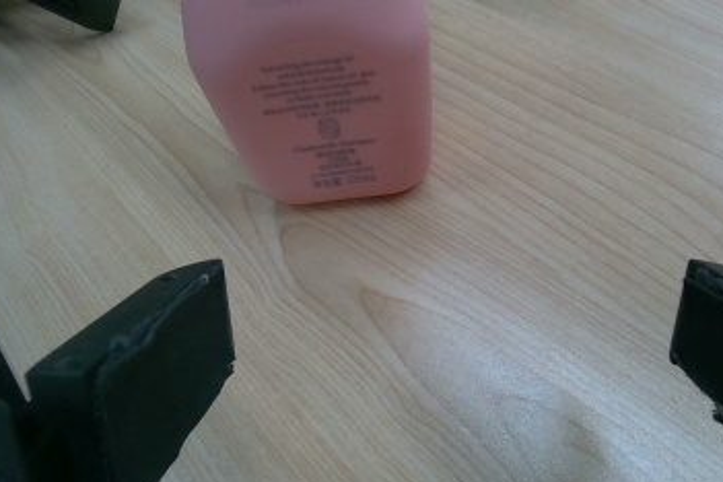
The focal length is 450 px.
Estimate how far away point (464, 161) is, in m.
0.184
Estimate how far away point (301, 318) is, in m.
0.152
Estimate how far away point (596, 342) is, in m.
0.140
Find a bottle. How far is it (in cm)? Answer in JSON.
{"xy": [310, 66], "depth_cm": 12.2}
